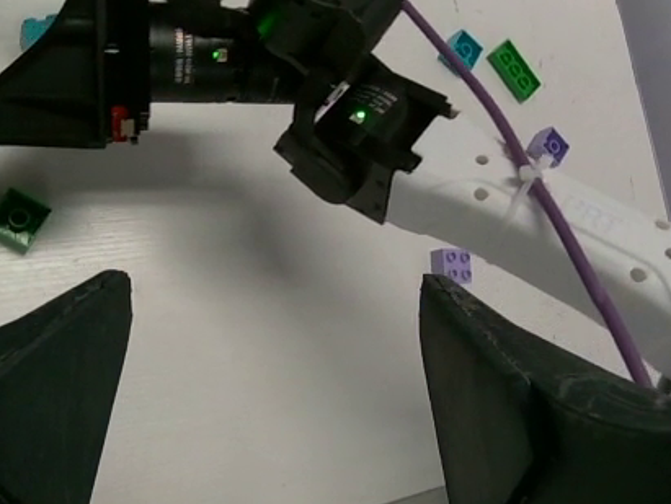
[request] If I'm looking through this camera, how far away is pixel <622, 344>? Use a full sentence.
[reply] In this image, the depth of pixel <622, 344> is roughly 0.327 m.
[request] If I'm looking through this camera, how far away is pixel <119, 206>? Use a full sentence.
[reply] In this image, the depth of pixel <119, 206> is roughly 0.478 m.
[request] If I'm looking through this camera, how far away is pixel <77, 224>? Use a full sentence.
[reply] In this image, the depth of pixel <77, 224> is roughly 0.461 m.
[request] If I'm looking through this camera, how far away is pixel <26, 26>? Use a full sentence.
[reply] In this image, the depth of pixel <26, 26> is roughly 0.432 m.
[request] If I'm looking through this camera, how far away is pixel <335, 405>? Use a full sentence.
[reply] In this image, the depth of pixel <335, 405> is roughly 0.544 m.
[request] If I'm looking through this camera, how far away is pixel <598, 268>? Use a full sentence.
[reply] In this image, the depth of pixel <598, 268> is roughly 0.329 m.
